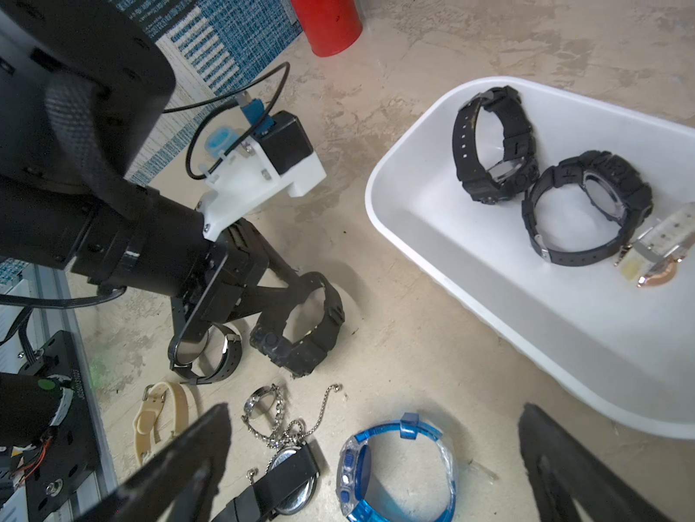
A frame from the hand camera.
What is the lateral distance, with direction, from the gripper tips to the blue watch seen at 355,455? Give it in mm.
left by 14 mm
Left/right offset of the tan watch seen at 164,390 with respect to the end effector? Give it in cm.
left by 21.6 cm
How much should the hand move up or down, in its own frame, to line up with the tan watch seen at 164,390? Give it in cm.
down by 15.6 cm
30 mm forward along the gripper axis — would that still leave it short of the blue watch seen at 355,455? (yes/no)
yes
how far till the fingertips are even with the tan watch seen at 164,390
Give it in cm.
roughly 14.6 cm
